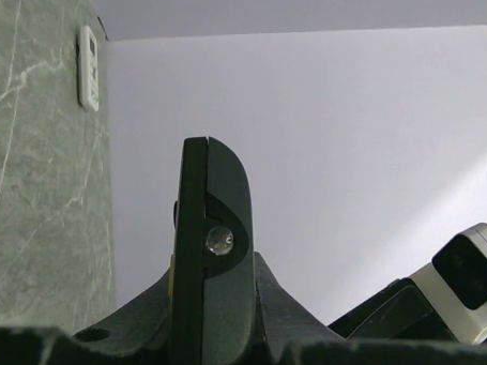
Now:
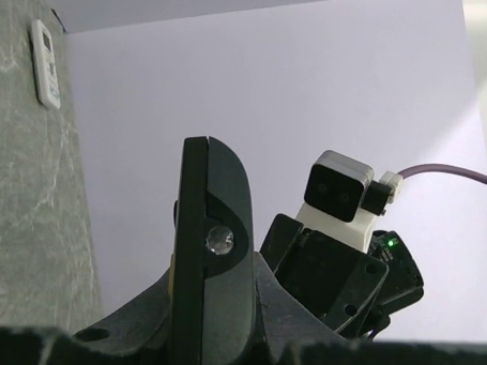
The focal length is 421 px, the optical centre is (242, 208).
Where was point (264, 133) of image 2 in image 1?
[290, 153]
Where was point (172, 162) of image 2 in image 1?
hidden
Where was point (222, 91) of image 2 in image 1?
[252, 108]
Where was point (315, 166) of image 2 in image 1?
moved
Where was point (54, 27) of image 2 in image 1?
[98, 33]
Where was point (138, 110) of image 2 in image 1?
[169, 120]
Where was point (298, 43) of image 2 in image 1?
[330, 68]
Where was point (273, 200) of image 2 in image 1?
[293, 220]
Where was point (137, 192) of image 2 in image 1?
[161, 199]
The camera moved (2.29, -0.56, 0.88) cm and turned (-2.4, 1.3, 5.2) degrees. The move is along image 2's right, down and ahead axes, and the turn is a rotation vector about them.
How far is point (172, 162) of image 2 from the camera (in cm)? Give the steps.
In image 1: hidden, so can't triangulate
Depth by eye ≈ 85.9 cm
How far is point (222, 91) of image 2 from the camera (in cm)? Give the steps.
In image 1: (252, 108)
Lens distortion: small
Without the rotation = (252, 108) rotated by (2.4, -1.3, -5.2) degrees = (233, 89)
Disparity in x = 233 − 222 = 11 px
Pixels from centre = 233 − 242 = -9 px
Depth = (focal length × move right − pixels from centre × move ahead) ÷ disparity = (421 × 2.29 − (-9) × 0.88) ÷ 11 = (964.09 − (-7.92)) ÷ 11 = 972.01 ÷ 11 = 88.4 cm
